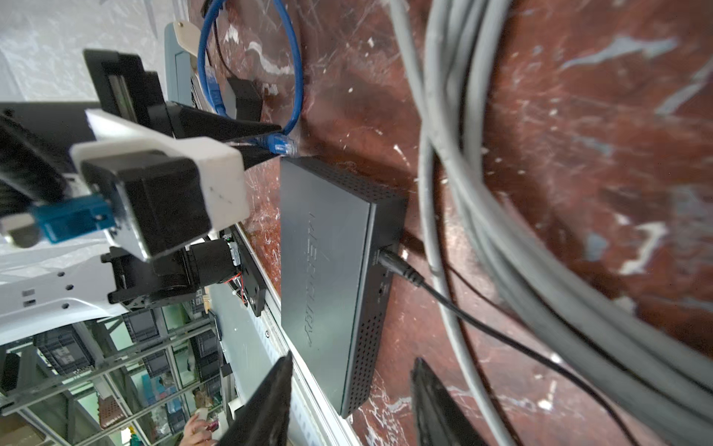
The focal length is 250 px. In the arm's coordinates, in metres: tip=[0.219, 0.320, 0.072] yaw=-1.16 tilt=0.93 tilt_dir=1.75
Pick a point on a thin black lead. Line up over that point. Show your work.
Thin black lead: at (401, 270)
Spot straight below the gripper: (438, 306)
Offset right in the picture ≈ -0.012 m
Offset up in the picture ≈ 0.020 m
Picture right, in the arm's axes = (cos(yaw), sin(yaw)) = (cos(-1.16), sin(-1.16)) = (0.399, -0.917)
Picture up, in the arm's axes = (-sin(yaw), cos(yaw)) = (0.917, 0.399)
Move = offset right × picture right + offset up × picture up = -0.012 × (0.399, -0.917) + 0.020 × (0.917, 0.399) = (0.014, 0.019) m
New position = tip + move = (0.219, 0.320) + (0.014, 0.019) = (0.233, 0.339) m
Length of the move = √(0.014² + 0.019²) = 0.024 m
Lined up before moving (within 0.02 m)? 0.024 ≥ 0.02, so no
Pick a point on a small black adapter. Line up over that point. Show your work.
Small black adapter: at (243, 100)
Spot straight below the gripper: (438, 306)
Offset right in the picture ≈ -0.208 m
Offset up in the picture ≈ 0.114 m
Picture right, in the arm's axes = (cos(yaw), sin(yaw)) = (cos(-1.16), sin(-1.16)) = (0.399, -0.917)
Picture up, in the arm's axes = (-sin(yaw), cos(yaw)) = (0.917, 0.399)
Move = offset right × picture right + offset up × picture up = -0.208 × (0.399, -0.917) + 0.114 × (0.917, 0.399) = (0.022, 0.236) m
New position = tip + move = (0.219, 0.320) + (0.022, 0.236) = (0.241, 0.556) m
Length of the move = √(0.022² + 0.236²) = 0.237 m
Lined up before moving (within 0.02 m)? 0.237 ≥ 0.02, so no
